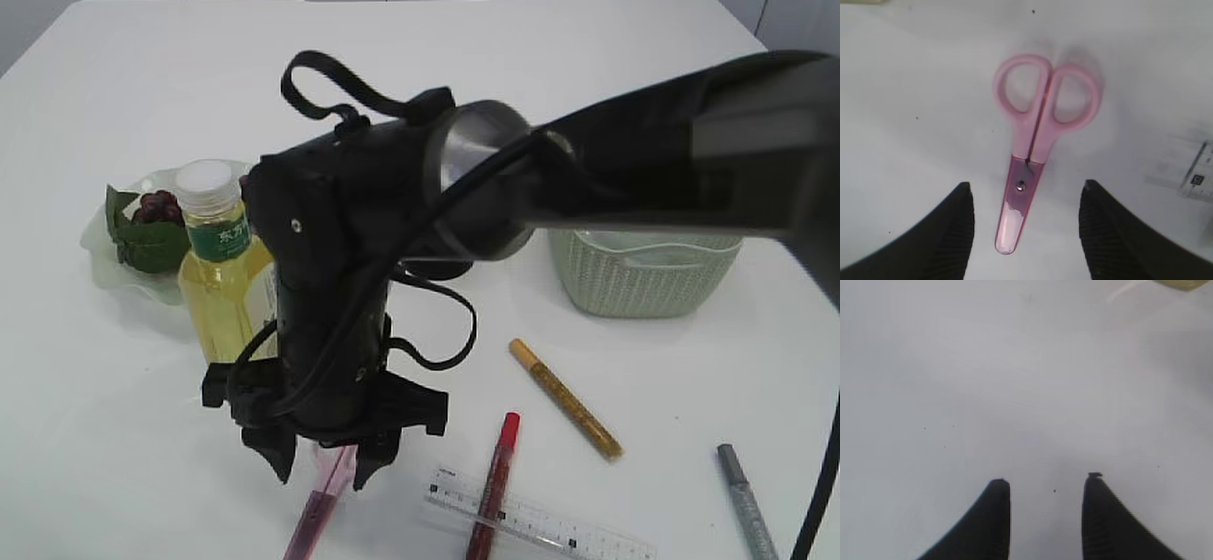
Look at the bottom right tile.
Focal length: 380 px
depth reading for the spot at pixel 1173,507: 0.307 metres
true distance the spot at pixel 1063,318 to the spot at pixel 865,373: 0.160 metres
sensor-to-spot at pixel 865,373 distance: 0.302 metres
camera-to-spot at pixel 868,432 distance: 0.305 metres
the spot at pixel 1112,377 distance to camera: 0.301 metres
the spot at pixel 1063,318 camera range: 0.298 metres
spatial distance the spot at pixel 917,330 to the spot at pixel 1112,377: 0.157 metres
